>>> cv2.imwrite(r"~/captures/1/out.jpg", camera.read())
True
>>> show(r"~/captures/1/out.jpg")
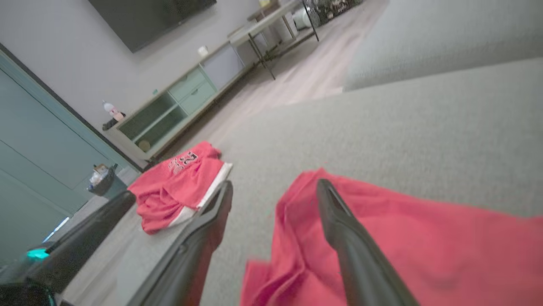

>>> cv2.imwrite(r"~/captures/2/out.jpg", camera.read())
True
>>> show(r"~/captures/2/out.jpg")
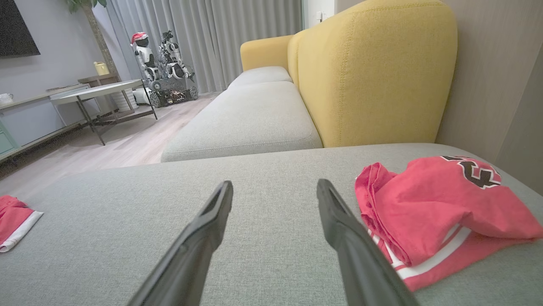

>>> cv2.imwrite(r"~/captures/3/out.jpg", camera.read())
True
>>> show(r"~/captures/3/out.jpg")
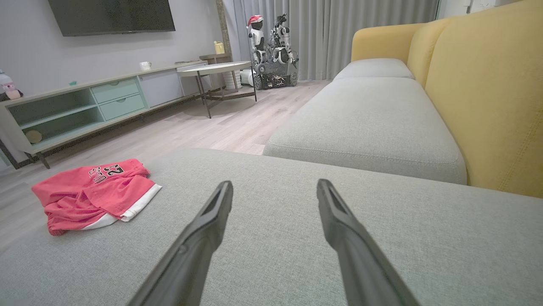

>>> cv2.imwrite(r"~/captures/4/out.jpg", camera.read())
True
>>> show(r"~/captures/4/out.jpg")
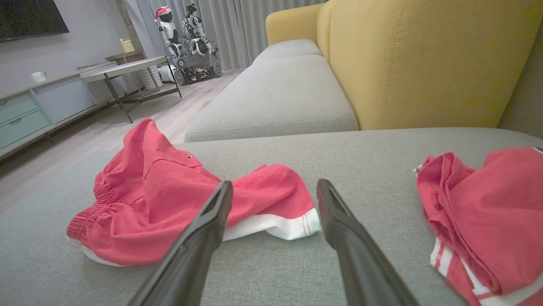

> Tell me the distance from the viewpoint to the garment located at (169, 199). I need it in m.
It's about 0.25m away.
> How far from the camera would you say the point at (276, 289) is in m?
0.20m.
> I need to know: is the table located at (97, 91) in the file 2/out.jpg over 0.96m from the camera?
yes
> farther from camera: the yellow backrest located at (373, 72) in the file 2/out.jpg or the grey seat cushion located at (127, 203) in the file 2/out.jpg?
I think the yellow backrest.
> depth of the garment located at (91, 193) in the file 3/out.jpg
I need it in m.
I'd say 0.39m.
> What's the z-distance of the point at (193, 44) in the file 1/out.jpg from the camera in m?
Approximately 2.40m.
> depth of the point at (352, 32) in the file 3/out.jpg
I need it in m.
About 3.08m.
